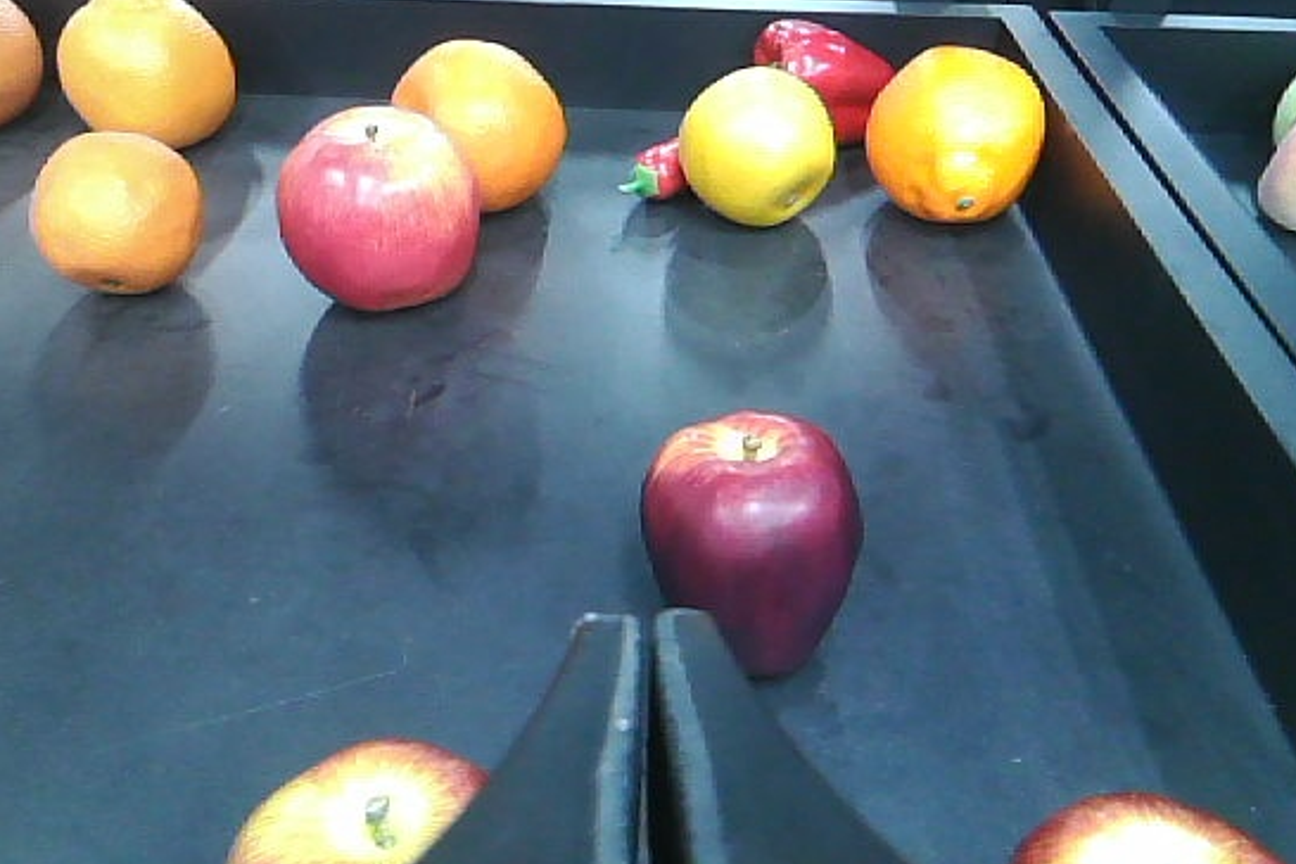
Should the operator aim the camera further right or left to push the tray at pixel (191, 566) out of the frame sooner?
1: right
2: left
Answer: 1: right
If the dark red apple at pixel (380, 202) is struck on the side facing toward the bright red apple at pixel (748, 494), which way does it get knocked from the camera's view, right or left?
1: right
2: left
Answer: 2: left
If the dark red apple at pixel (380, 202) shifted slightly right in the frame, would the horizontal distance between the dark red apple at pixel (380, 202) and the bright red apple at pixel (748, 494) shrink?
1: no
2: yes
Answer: 2: yes
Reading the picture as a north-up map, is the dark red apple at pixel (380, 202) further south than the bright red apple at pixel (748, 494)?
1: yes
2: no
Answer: 2: no
